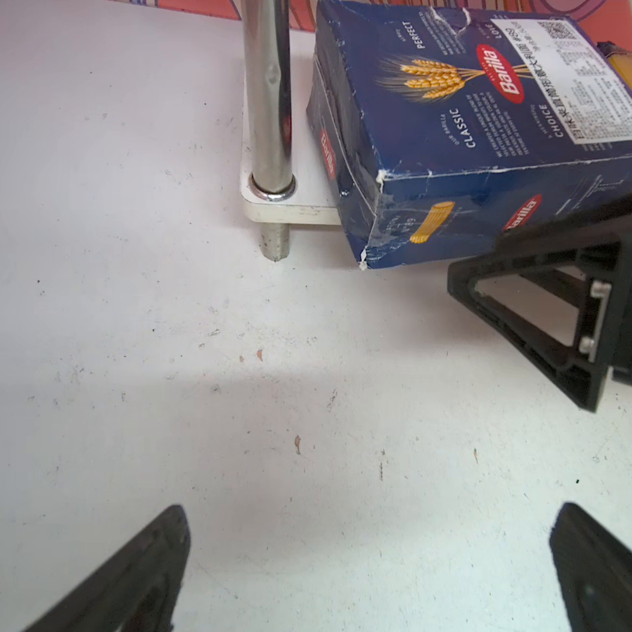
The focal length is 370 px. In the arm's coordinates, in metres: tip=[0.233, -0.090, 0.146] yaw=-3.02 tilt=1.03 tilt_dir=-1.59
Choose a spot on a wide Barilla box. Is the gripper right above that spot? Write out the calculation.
Wide Barilla box: at (479, 126)
Spot straight below the gripper: (313, 543)
Error right in the image ≈ 0.061 m
Error up in the image ≈ 0.178 m
Image right, in the arm's axes = (cos(yaw), sin(yaw)) = (cos(-3.02), sin(-3.02)) = (-0.993, -0.121)
Image up, in the arm's axes = (-sin(yaw), cos(yaw)) = (0.121, -0.993)
Move = error right * image right + error up * image up = 0.061 * (-0.993, -0.121) + 0.178 * (0.121, -0.993) = (-0.039, -0.184) m
Goal = tip + move = (0.233, -0.090) + (-0.039, -0.184) = (0.194, -0.274) m
Distance to move = sqrt((-0.039)^2 + (-0.184)^2) = 0.188 m
Lined up (within 0.02 m)? 0.188 >= 0.02, so no
